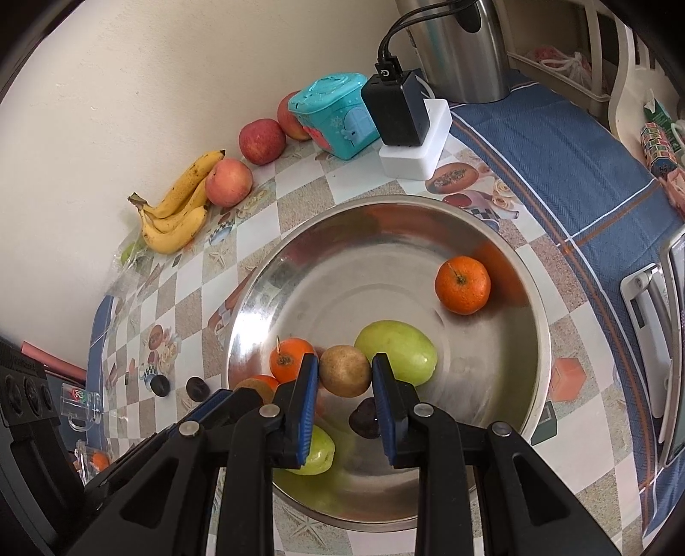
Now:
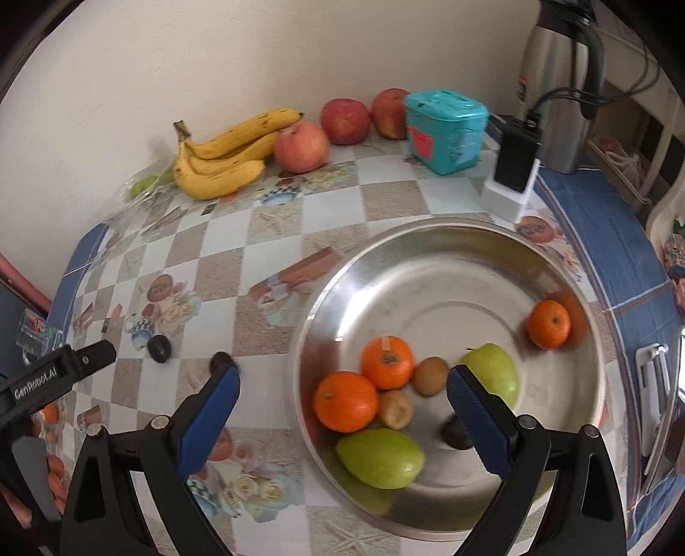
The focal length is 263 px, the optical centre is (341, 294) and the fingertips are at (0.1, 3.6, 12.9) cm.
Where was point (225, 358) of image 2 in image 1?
[199, 381]
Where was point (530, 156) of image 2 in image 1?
[403, 106]
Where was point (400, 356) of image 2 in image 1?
[294, 356]
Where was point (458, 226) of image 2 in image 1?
[341, 212]
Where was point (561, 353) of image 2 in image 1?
[490, 314]
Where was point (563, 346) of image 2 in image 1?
[488, 306]
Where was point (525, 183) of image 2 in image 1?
[420, 135]
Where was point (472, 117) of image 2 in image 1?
[346, 93]
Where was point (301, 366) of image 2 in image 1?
[230, 378]
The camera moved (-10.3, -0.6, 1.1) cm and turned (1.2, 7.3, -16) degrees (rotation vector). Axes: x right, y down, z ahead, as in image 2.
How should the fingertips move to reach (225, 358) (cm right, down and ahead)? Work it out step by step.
Match in image 1: (199, 381)
Lens distortion: too large to triangulate
Depth by eye ≈ 19.9 cm
Right of the camera ≈ -9.6 cm
Down from the camera ≈ 5.3 cm
From the fingertips = (right, down, depth) - fingertips = (-9.6, 5.3, 19.9) - (0.1, 3.6, 12.9) = (-9.7, 1.7, 7.0) cm
Between the fingers? no
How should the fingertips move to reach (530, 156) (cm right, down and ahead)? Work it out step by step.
Match in image 1: (403, 106)
Lens distortion: too large to triangulate
Depth by eye ≈ 16.3 cm
Right of the camera ≈ 16.8 cm
Down from the camera ≈ -12.2 cm
From the fingertips = (right, down, depth) - fingertips = (16.8, -12.2, 16.3) - (0.1, 3.6, 12.9) = (16.7, -15.8, 3.4) cm
Between the fingers? no
